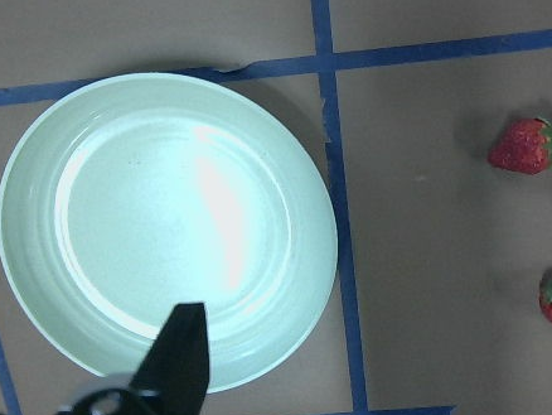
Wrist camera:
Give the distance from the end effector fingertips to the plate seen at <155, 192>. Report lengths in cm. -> It measures 22.8 cm.
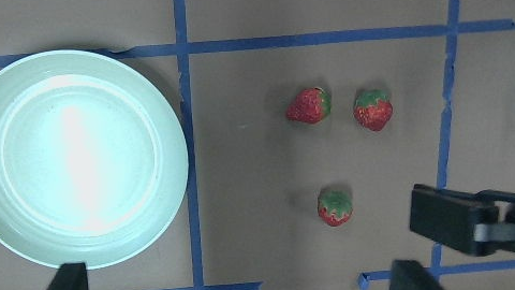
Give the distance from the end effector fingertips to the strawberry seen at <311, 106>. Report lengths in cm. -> It measures 29.0 cm.
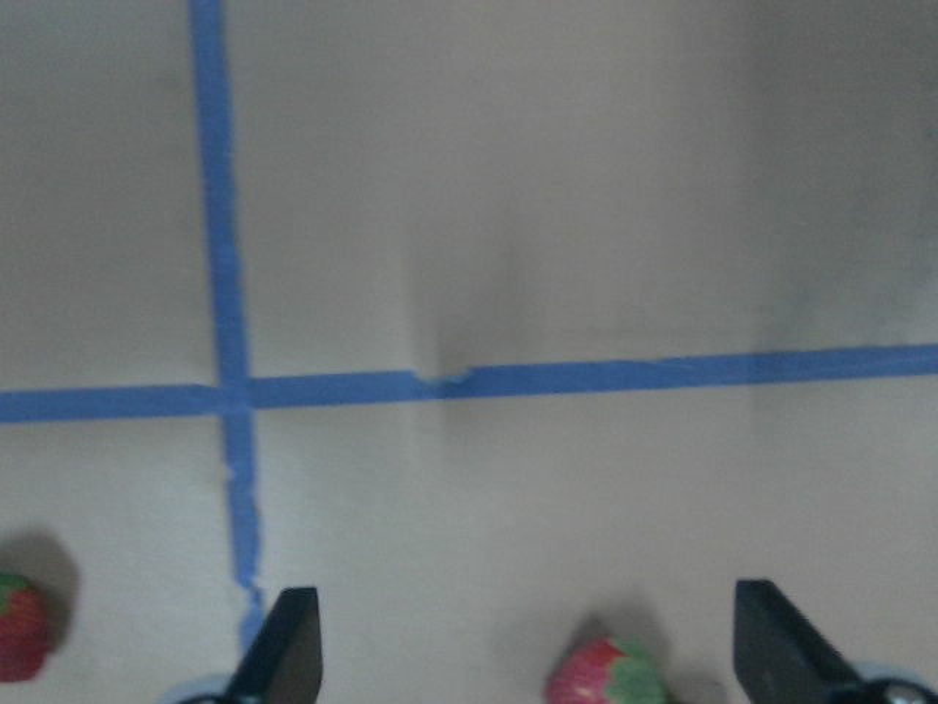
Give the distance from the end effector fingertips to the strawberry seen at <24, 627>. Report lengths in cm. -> It measures 14.8 cm.
